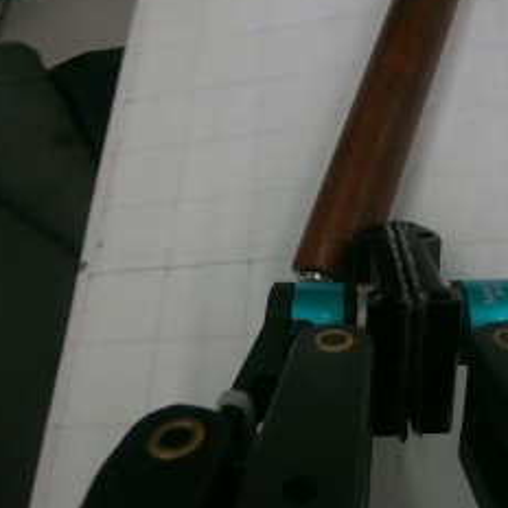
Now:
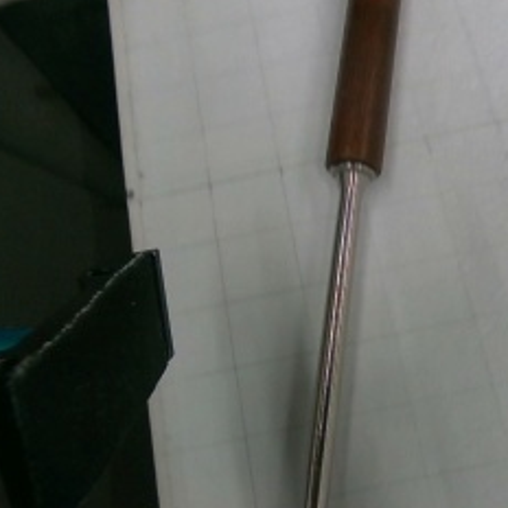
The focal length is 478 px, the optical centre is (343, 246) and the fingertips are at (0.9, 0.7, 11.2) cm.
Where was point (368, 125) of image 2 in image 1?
[354, 225]
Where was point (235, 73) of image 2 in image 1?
[228, 139]
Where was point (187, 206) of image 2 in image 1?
[136, 290]
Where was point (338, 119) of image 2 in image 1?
[318, 210]
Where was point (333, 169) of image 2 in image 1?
[302, 274]
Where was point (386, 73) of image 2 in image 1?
[395, 158]
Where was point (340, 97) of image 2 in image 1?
[327, 182]
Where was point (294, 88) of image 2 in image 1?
[288, 163]
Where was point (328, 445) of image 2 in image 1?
out of view
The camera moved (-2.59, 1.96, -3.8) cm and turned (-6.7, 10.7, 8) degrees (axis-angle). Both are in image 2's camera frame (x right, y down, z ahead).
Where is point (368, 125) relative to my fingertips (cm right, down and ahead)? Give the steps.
Match in image 1: (354, 225)
Lens distortion: small
Corrected for the turn = (354, 225) rotated by (6.7, -10.7, -8) degrees = (257, 173)
Parallax in x = 257 - 368 = -111 px
Pixels from centre = 257 - 343 = -86 px
Depth = (focal length * move right - pixels from centre * move ahead) / parallax = (478 * (-2.59) - (-86) * (-3.8)) / (-111) = (-1238.02 - 326.8) / (-111) = -1564.82 / (-111) = 14.1 cm
Right of the camera = (x - centre x) * depth / focal length = (368 - 343) * 14.1 / 478 = 0.7 cm
Down from the camera = (y - centre y) * depth / focal length = (125 - 246) * 14.1 / 478 = -3.6 cm
From the fingertips = (right, down, depth) - fingertips = (0.7, -3.6, 14.1) - (0.9, 0.7, 11.2) = (-0.2, -4.3, 2.9) cm
Between the fingers? no
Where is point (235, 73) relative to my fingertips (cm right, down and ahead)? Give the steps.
Match in image 1: (228, 139)
Lens distortion: small
Corrected for the turn = (228, 139) rotated by (6.7, -10.7, -8) degrees = (102, 94)
Parallax in x = 102 - 235 = -133 px
Pixels from centre = 102 - 343 = -241 px
Depth = (focal length * move right - pixels from centre * move ahead) / parallax = (478 * (-2.59) - (-241) * (-3.8)) / (-133) = (-1238.02 - 915.8) / (-133) = -2153.82 / (-133) = 16.2 cm
Right of the camera = (x - centre x) * depth / focal length = (235 - 343) * 16.2 / 478 = -3.7 cm
Down from the camera = (y - centre y) * depth / focal length = (73 - 246) * 16.2 / 478 = -5.9 cm
From the fingertips = (right, down, depth) - fingertips = (-3.7, -5.9, 16.2) - (0.9, 0.7, 11.2) = (-4.6, -6.6, 5.0) cm
Between the fingers? no
